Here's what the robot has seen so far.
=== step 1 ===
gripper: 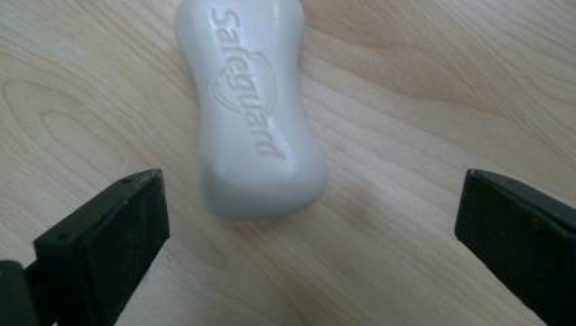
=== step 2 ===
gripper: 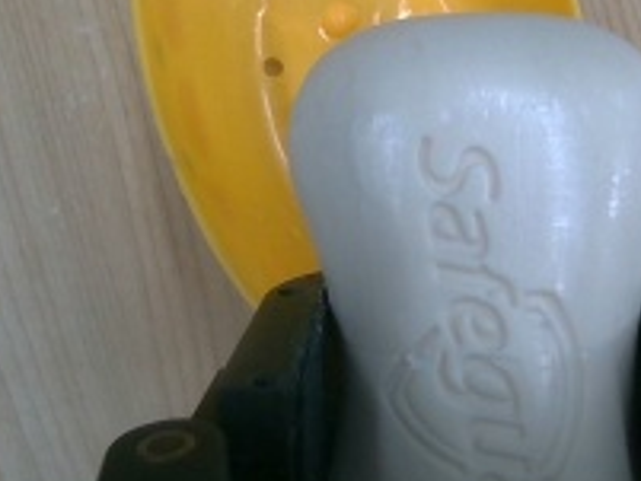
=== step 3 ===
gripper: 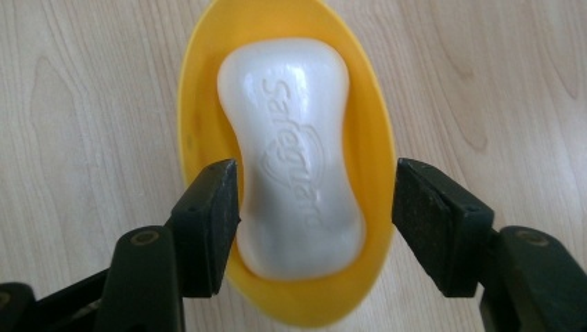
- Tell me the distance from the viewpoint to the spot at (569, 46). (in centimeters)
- approximately 17.2 centimetres
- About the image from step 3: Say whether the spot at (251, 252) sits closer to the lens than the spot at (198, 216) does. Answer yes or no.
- no
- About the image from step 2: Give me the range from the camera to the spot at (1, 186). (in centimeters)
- approximately 17.8 centimetres
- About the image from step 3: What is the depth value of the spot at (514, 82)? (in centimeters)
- approximately 17.0 centimetres
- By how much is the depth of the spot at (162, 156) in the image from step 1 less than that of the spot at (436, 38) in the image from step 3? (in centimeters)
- 3.7 centimetres
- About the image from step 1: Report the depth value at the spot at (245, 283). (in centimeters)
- approximately 12.8 centimetres
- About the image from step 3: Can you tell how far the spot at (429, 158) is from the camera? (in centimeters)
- approximately 16.6 centimetres
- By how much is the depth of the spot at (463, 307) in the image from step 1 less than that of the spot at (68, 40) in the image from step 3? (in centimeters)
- 2.4 centimetres
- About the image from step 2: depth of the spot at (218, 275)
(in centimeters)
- approximately 17.5 centimetres
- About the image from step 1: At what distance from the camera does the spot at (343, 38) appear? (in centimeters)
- approximately 13.7 centimetres
